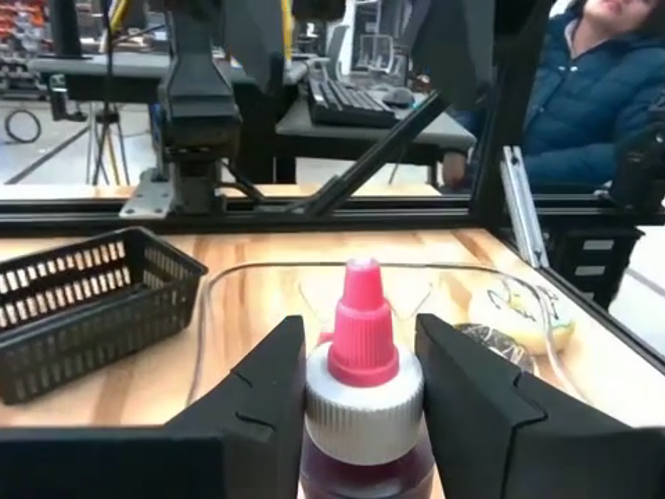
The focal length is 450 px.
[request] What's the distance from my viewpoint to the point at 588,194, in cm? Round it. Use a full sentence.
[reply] The distance between the lens and the point at 588,194 is 67 cm.
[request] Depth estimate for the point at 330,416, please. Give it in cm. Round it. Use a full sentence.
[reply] The distance from the camera to the point at 330,416 comes out to 9 cm.
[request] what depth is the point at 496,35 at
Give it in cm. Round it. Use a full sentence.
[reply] Looking through the camera, the point at 496,35 is about 21 cm away.
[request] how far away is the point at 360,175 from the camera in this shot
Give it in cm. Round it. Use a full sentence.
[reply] The photo places the point at 360,175 at a depth of 53 cm.
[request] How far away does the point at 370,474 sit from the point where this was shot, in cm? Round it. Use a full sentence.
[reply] Seen from the camera, the point at 370,474 lies at a depth of 9 cm.
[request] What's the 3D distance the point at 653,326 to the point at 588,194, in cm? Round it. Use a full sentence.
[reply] distance from the point at 653,326 to the point at 588,194 is roughly 160 cm
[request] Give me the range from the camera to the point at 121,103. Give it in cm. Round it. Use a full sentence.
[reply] In camera coordinates, the point at 121,103 has a depth of 79 cm.
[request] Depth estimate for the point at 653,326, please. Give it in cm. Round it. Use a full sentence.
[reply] The distance from the camera to the point at 653,326 comes out to 189 cm.
